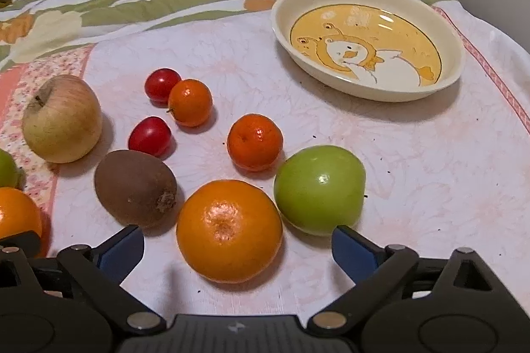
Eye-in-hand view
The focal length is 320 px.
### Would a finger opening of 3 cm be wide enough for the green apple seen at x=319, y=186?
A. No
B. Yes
A

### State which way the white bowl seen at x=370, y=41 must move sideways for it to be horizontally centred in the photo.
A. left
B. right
A

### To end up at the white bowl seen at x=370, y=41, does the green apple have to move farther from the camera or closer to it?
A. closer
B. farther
B

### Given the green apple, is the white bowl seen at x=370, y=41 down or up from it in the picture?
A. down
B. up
B

